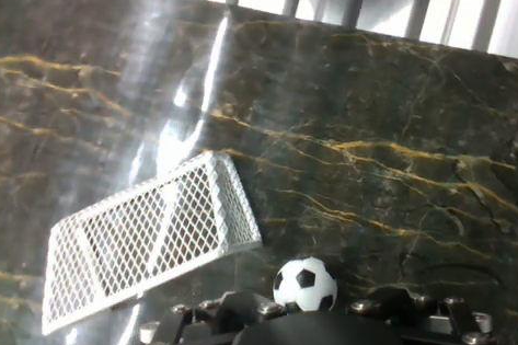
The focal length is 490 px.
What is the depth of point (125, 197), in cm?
32.0
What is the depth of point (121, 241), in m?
0.316
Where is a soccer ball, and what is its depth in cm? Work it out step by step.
Location: (303, 283)
Edge pixels: (273, 285), (336, 283)
Size in pixels = sqrt((336 - 273)**2 + (285 - 283)**2) = 63 px
True size ~ 3.4 cm
Distance from the camera = focal length * true size / size in pixels = 490 * 3.4 / 63 = 26.4 cm
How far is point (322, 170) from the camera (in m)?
0.301
